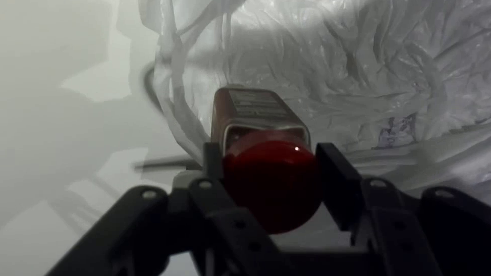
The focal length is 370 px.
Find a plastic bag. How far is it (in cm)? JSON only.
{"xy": [361, 21], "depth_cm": 26.9}
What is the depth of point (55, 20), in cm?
28.8
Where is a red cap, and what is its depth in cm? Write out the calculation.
Position in the image: (271, 176)
Edges: (243, 137), (306, 221)
Apparent size = √((306 - 243)² + (221 - 137)²) = 105 px
Actual size ≈ 4.2 cm
Depth = focal length · actual size / apparent size = 370 · 4.2 / 105 = 14.8 cm
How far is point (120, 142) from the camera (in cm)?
32.4
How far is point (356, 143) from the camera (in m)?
0.30
